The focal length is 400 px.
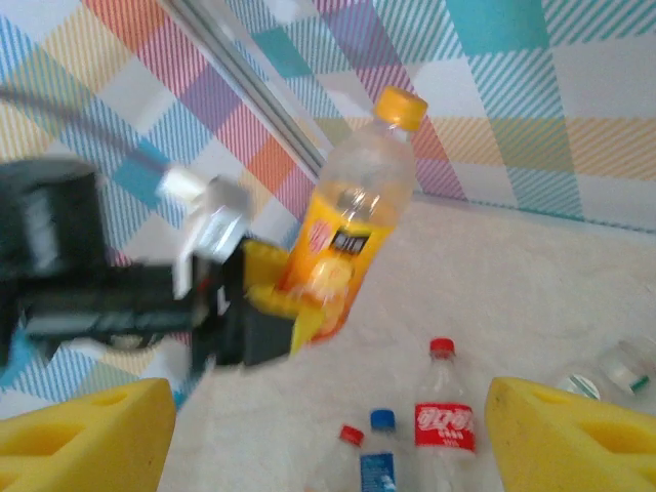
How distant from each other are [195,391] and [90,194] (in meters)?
0.600

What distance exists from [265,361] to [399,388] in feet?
1.004

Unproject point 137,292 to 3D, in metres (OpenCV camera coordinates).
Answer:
(-0.125, 0.031, 0.271)

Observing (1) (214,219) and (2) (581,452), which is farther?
(1) (214,219)

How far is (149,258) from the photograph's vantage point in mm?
707

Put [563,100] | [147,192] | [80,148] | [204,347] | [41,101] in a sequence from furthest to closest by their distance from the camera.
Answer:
[147,192] > [80,148] > [41,101] > [563,100] > [204,347]

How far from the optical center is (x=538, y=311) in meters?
0.493

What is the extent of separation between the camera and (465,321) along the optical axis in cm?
53.8

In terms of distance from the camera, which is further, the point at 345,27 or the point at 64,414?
the point at 345,27

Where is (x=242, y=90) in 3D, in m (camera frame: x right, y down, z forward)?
(-0.149, -0.289, 0.740)

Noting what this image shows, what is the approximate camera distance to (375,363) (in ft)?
1.897

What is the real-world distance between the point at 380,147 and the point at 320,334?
0.153 m

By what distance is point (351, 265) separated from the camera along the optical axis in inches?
11.38

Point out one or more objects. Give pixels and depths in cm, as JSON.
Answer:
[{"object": "orange bottle", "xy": [349, 236], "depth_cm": 27.1}]

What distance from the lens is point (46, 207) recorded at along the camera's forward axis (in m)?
0.228

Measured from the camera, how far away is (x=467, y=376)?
49.6 centimetres

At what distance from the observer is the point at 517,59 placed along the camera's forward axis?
40.0 cm

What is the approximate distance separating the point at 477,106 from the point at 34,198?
0.457 meters
